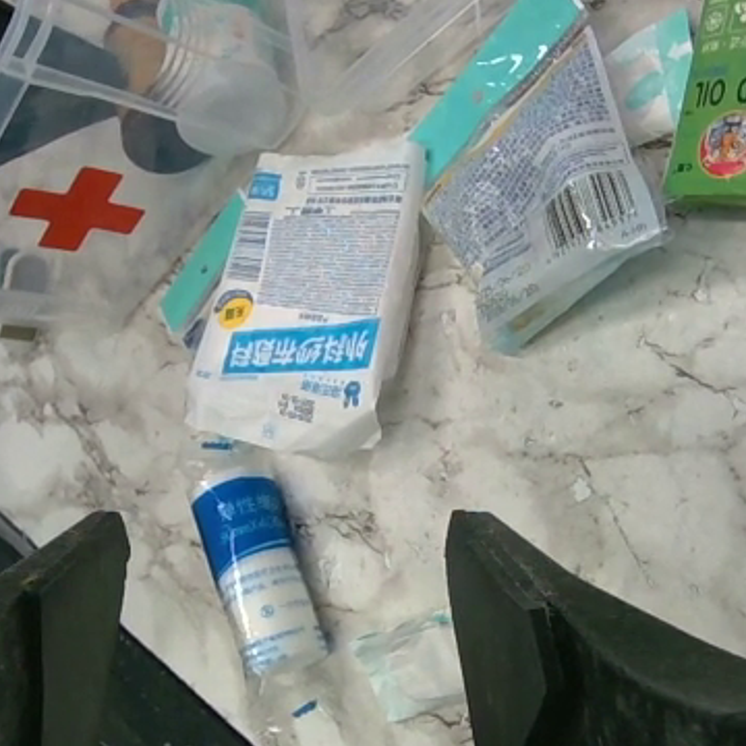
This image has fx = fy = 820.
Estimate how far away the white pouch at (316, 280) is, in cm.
29.4
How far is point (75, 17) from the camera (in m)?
0.262
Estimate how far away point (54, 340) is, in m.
0.528
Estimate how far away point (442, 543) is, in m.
0.275
